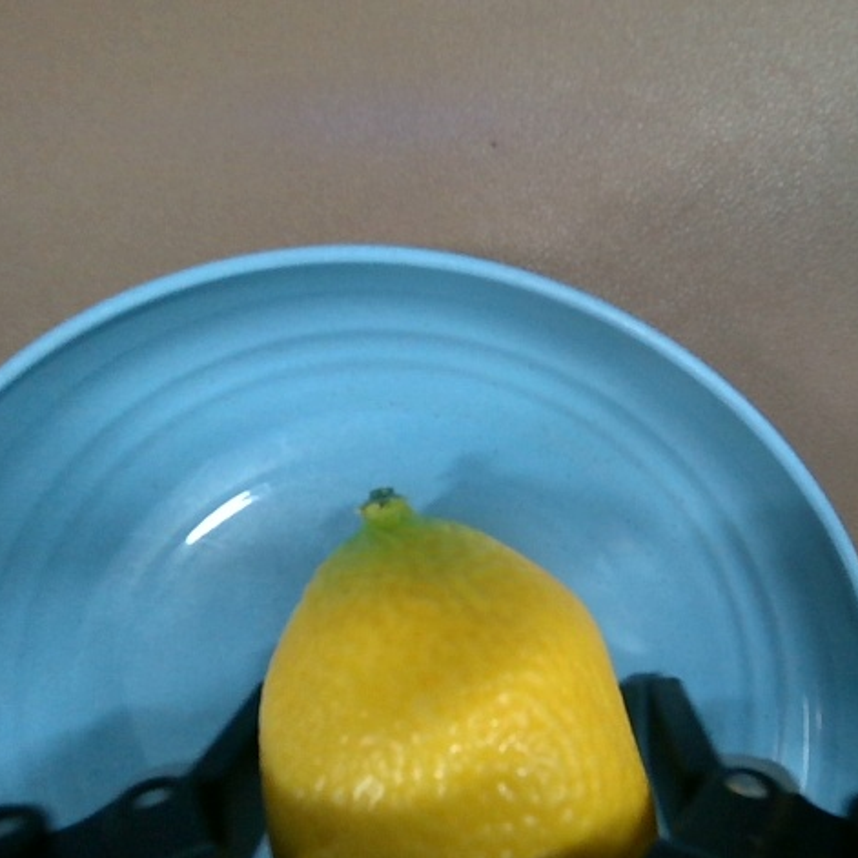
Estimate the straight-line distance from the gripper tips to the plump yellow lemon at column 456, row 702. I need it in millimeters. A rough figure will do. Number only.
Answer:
76
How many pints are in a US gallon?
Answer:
There are 8 US pints in a US gallon.
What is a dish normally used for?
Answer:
It is used for holding or serving food.
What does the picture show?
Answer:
A yellow lemon with a greenish stem end sits between black gripper fingers over a light blue dish on a brownish surface.
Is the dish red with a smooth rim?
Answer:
No, the dish is blue.
